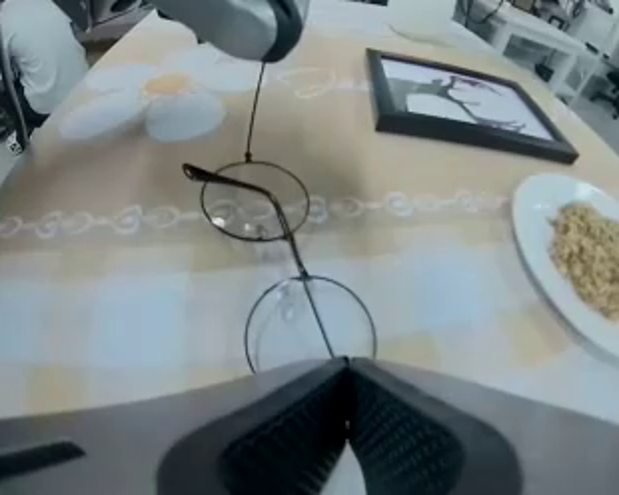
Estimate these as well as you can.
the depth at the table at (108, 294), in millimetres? About 134 mm
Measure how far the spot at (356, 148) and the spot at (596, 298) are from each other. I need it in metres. About 0.184 m
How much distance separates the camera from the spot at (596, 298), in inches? About 5.0 in
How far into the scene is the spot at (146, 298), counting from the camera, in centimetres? About 13.5 cm
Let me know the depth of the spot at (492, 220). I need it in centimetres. About 17.1 cm
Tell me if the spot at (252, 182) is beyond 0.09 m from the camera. Yes
